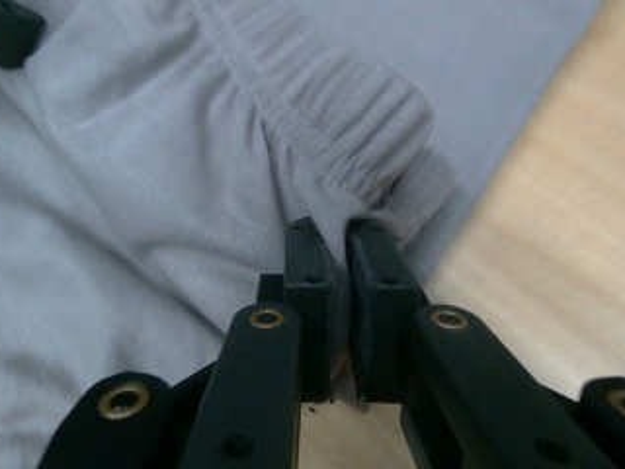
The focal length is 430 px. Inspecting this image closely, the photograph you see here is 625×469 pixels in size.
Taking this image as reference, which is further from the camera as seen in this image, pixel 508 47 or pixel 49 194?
pixel 508 47

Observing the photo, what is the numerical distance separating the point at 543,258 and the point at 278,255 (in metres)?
0.09

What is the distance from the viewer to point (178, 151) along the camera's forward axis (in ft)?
0.38

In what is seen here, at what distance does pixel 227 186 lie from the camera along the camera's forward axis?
0.11 metres

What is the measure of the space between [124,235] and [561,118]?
157 millimetres

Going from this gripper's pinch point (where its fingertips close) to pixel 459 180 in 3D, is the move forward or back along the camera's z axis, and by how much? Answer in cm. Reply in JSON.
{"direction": "forward", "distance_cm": 3.5}

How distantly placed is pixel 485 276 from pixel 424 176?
0.123 feet

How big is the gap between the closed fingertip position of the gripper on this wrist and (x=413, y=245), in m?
0.03

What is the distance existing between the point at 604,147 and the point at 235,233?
5.37 inches

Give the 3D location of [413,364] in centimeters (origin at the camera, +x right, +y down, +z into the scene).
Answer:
(1.7, 2.2, 7.4)

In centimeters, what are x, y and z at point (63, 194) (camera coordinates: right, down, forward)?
(-8.1, -1.3, 13.3)

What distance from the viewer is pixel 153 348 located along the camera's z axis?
102 mm

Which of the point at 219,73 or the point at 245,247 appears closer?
the point at 245,247

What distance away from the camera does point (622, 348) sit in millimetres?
129

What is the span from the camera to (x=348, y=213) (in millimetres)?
105

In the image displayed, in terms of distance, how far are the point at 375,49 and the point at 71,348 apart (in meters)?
0.16

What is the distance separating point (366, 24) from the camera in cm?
18.4

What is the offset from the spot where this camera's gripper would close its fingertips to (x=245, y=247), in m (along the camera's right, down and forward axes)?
(-0.019, -0.003, -0.009)

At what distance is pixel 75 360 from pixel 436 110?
14.6 cm

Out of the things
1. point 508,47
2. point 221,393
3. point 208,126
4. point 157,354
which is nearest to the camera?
point 221,393

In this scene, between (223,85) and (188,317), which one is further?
(223,85)

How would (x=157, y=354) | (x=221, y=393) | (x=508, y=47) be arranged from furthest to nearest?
1. (x=508, y=47)
2. (x=157, y=354)
3. (x=221, y=393)

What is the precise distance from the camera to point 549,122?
160mm

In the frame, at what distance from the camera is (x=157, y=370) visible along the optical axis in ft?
0.32

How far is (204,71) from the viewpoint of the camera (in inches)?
5.49

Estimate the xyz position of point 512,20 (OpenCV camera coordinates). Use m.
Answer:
(0.083, -0.089, 0.180)

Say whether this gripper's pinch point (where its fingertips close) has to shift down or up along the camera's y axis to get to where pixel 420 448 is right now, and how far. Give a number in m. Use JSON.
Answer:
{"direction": "down", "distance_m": 0.028}
